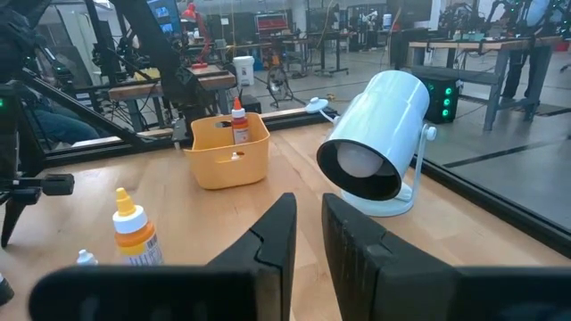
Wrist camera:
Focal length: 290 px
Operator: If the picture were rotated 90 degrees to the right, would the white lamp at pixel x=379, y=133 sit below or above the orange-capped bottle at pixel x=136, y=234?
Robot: below
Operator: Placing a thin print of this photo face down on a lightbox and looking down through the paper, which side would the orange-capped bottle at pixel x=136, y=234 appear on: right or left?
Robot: right
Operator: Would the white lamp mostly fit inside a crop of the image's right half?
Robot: yes
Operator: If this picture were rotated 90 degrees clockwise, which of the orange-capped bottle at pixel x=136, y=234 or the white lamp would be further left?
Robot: the orange-capped bottle
